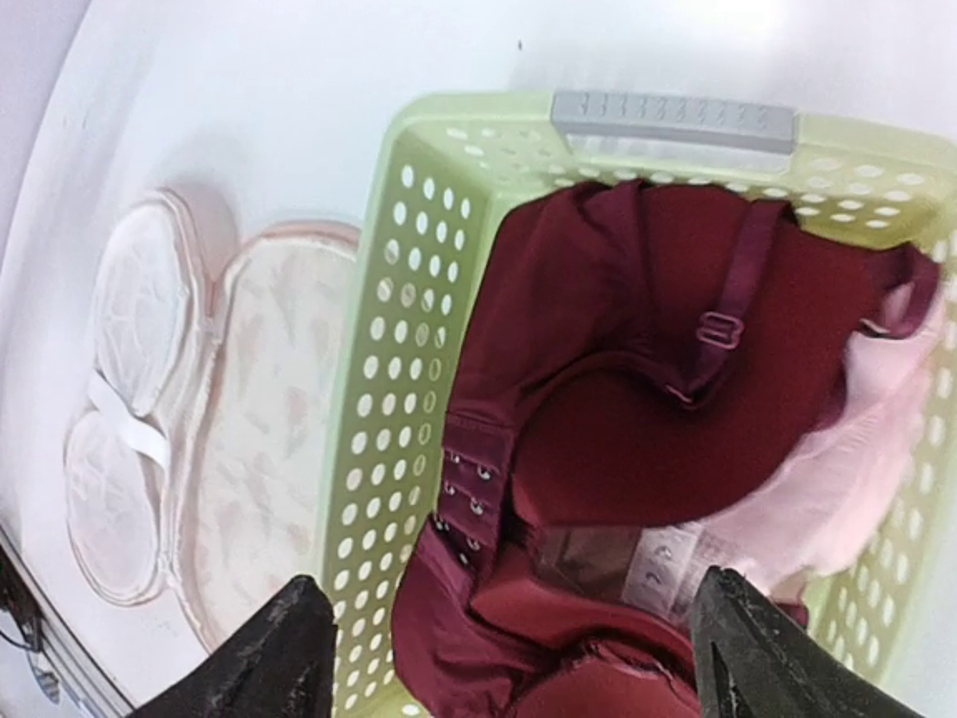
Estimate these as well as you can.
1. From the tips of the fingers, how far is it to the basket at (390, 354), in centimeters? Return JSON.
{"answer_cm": 14.0}
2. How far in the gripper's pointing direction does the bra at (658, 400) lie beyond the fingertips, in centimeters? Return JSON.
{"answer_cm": 9.4}
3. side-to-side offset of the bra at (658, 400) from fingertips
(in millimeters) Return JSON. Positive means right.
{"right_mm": 48}
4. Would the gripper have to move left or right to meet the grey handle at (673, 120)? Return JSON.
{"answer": "right"}
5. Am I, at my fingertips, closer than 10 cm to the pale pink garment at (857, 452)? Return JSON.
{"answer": false}
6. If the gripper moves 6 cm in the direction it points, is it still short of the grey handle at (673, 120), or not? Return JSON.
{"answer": true}
